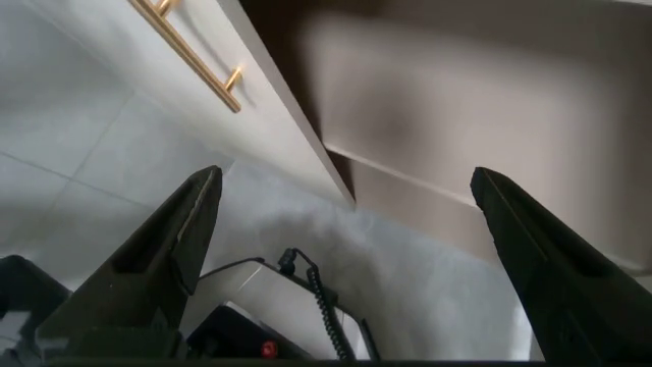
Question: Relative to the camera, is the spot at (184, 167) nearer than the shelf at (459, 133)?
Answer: Nope.

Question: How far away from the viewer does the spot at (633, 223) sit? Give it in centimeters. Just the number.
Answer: 35.0

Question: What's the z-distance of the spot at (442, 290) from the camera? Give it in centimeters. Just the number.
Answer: 74.8

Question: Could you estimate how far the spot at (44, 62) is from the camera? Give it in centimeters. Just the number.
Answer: 52.0

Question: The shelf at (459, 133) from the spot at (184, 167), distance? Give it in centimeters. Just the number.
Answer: 68.9

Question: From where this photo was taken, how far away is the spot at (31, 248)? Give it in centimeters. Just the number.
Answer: 63.3

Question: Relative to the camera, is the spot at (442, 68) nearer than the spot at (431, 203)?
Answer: Yep.

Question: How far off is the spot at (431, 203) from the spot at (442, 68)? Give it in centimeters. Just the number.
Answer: 30.7

